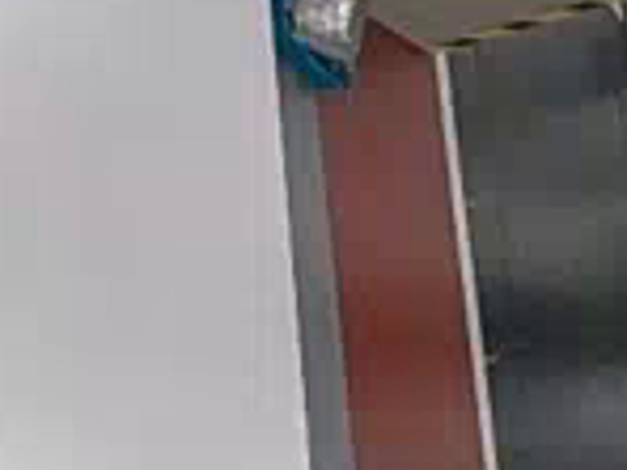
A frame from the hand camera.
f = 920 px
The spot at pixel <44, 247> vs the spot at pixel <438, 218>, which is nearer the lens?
the spot at pixel <44, 247>
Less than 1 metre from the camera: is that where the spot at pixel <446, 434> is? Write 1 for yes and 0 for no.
0
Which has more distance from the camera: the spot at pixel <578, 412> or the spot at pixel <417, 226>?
the spot at pixel <578, 412>
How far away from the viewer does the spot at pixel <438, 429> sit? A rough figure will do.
2.8 metres
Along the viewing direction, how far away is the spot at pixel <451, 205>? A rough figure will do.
3.2 metres
